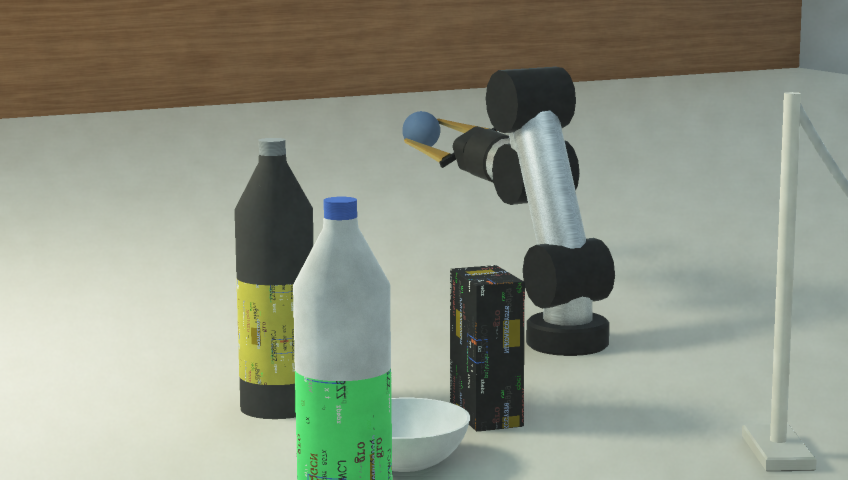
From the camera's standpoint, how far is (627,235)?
2.83m

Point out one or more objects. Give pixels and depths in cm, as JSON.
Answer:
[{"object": "bottle", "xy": [269, 281], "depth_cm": 182.4}, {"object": "ball", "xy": [421, 128], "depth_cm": 242.2}]

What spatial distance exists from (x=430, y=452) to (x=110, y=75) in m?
2.99

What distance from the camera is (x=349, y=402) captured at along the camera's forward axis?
147.1 centimetres

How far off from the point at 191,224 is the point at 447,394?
43.93 inches

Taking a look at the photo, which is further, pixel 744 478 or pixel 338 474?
pixel 744 478

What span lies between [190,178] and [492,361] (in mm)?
1735

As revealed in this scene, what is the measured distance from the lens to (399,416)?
1.77 metres

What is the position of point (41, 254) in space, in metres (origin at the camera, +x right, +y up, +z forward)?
(-0.628, -0.024, 2.709)

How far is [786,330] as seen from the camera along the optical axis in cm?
169.8

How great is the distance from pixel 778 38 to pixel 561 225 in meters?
3.51

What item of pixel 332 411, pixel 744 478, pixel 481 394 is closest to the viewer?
pixel 332 411

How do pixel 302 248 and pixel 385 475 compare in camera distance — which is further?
pixel 302 248

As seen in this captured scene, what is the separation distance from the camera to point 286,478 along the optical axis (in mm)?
1669

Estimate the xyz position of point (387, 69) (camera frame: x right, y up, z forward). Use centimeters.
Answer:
(-10.6, 49.7, 481.0)

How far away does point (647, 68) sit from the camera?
521.1 centimetres

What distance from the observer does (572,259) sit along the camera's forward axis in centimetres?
209.3

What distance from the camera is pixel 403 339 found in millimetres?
2184
